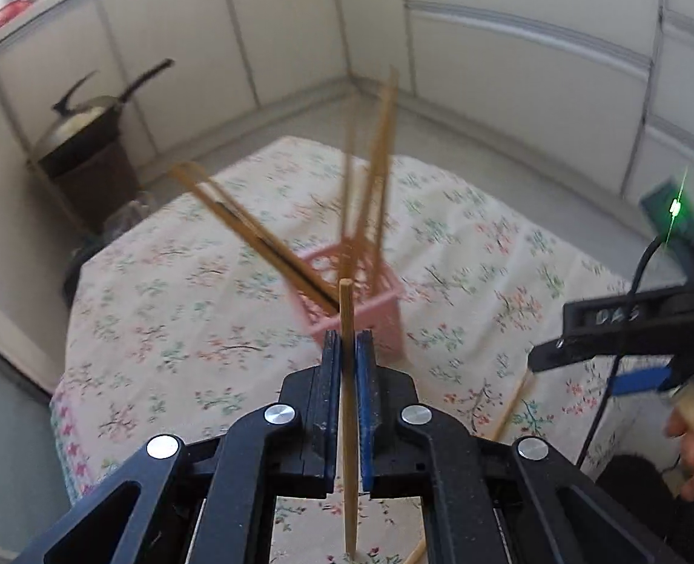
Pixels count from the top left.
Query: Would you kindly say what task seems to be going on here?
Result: Chopsticks seem to be being picked up and put into a holder on the table.
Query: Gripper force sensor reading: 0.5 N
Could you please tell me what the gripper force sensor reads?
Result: The gripper force sensor reads 0.5 N.
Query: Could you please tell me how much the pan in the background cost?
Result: I'm sorry, but the pan's price can't be told from this photo.
Query: The spot at pixel x=428, y=157 vs the pink cut-out holder at pixel x=379, y=321: how much deeper into the scene is the first? I need it in centimeters. No need to be exact.
Result: 73 centimetres
Query: How far off is the flowered cloth at pixel x=206, y=315 from whoever took this picture? I need it in centimeters. No need to be exact.
Result: 40 centimetres
Query: Give the 3D distance separating the spot at pixel x=109, y=393 and the spot at pixel x=279, y=344. I need it in centimeters. No need to be exact.
Result: 21 centimetres
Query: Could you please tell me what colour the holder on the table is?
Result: The holder is pink.
Query: distance from the flowered cloth at pixel x=206, y=315 to the pink cut-out holder at pixel x=379, y=321? I need it in centimeters. No need to be exact.
Result: 22 centimetres
